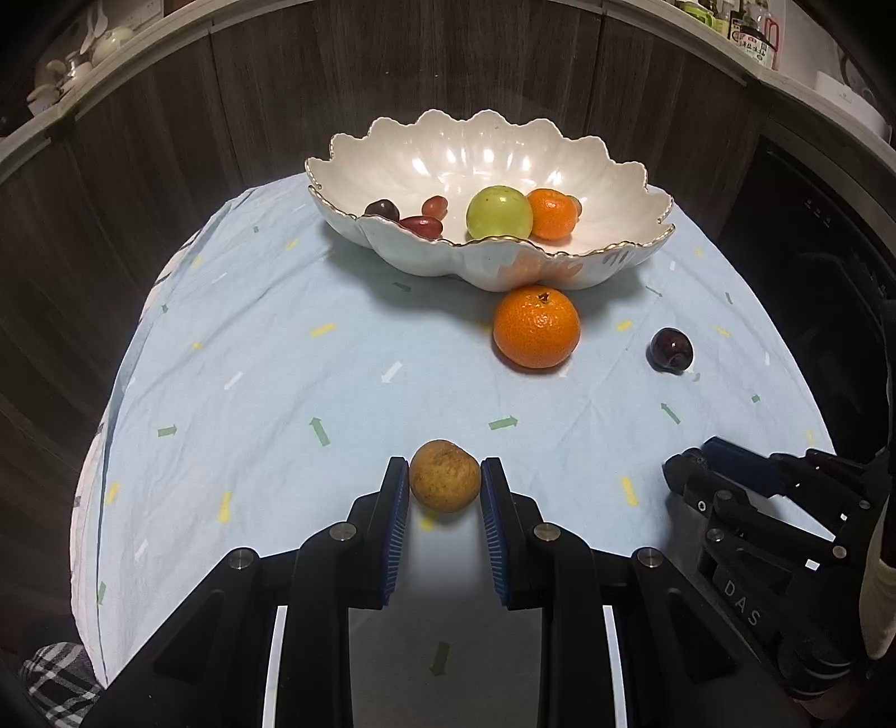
To pick up the small tan fruit at (446, 476), how wide is it across (centimeters)? Answer: 2.5cm.
Identify whichever of the small tan fruit at (446, 476) and the green fruit at (499, 210) lies farther from the camera. Answer: The green fruit.
